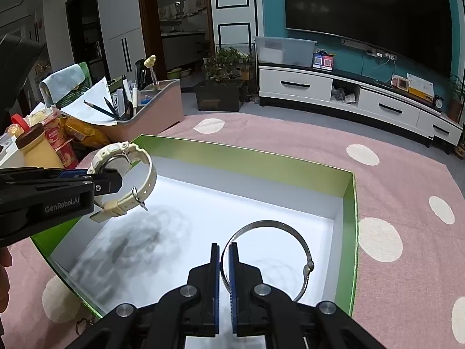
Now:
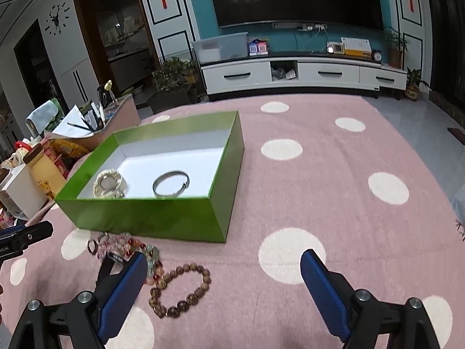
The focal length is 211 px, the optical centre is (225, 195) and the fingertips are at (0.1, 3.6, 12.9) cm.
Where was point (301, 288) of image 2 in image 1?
out of view
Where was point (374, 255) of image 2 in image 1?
out of view
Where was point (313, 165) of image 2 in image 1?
[411, 281]
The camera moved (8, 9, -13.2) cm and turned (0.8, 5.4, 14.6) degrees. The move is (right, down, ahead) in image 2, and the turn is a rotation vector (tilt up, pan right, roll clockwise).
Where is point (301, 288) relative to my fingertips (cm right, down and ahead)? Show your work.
Match in image 1: out of view, so can't triangulate
Depth by eye ≈ 18.0 cm
Right of the camera ≈ 7.4 cm
Down from the camera ≈ 8.9 cm
From the fingertips = (right, down, depth) - fingertips = (7.4, 8.9, 18.0) - (0.1, 3.6, 12.9) = (7.3, 5.3, 5.1) cm
Is that point where the fingertips would close? no
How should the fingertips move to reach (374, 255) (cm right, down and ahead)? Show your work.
Match in image 1: out of view, so can't triangulate
Depth by eye ≈ 18.1 cm
Right of the camera ≈ 16.4 cm
Down from the camera ≈ 6.5 cm
From the fingertips = (right, down, depth) - fingertips = (16.4, 6.5, 18.1) - (0.1, 3.6, 12.9) = (16.3, 2.9, 5.2) cm
Is that point where the fingertips would close? no
